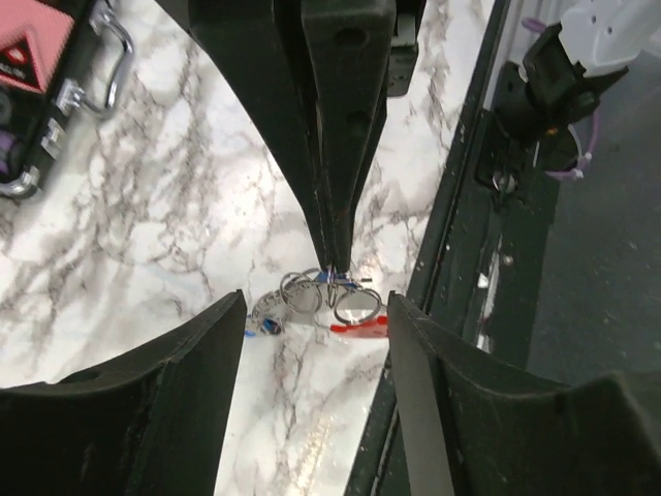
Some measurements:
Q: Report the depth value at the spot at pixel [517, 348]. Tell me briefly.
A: Approximately 44.1 centimeters.
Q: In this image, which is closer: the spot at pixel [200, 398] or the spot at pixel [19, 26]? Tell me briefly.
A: The spot at pixel [200, 398].
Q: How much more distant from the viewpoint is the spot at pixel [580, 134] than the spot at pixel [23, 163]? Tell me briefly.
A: Roughly 21.4 centimeters farther from the camera.
